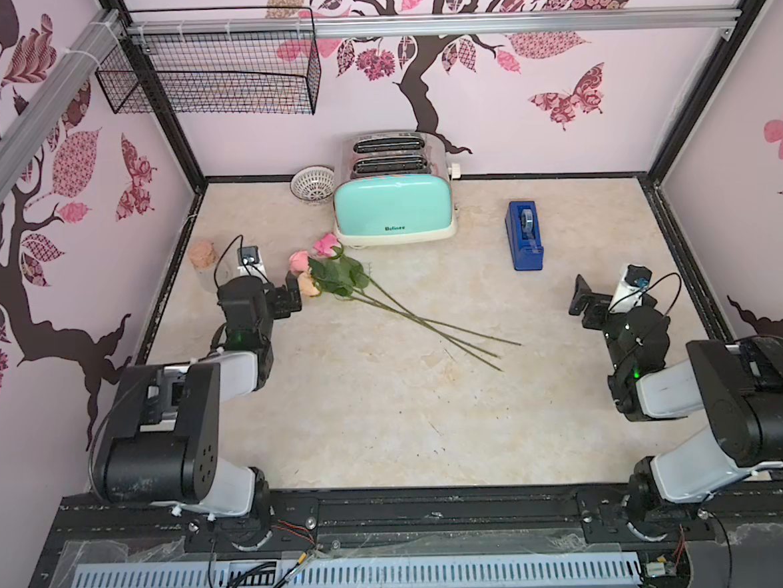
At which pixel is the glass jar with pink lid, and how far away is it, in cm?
(202, 251), 95.2 cm
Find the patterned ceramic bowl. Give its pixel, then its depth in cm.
(311, 183), 119.3 cm
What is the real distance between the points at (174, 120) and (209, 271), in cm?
37.6
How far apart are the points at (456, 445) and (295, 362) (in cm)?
33.6
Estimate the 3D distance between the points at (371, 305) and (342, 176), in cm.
27.5
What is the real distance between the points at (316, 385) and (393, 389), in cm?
14.3
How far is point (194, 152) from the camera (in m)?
1.198
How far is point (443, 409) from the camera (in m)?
0.873
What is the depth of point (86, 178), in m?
0.853
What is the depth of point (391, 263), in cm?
107.0
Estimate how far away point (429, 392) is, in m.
0.891
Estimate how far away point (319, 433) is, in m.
0.846
